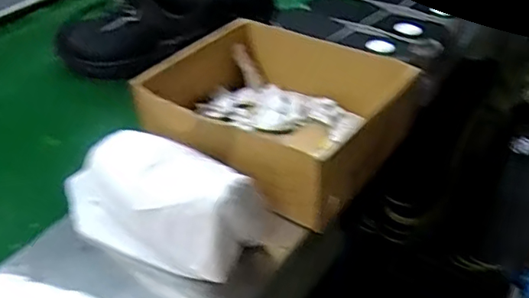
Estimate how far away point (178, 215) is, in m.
0.507
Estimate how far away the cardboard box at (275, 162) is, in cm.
66.8
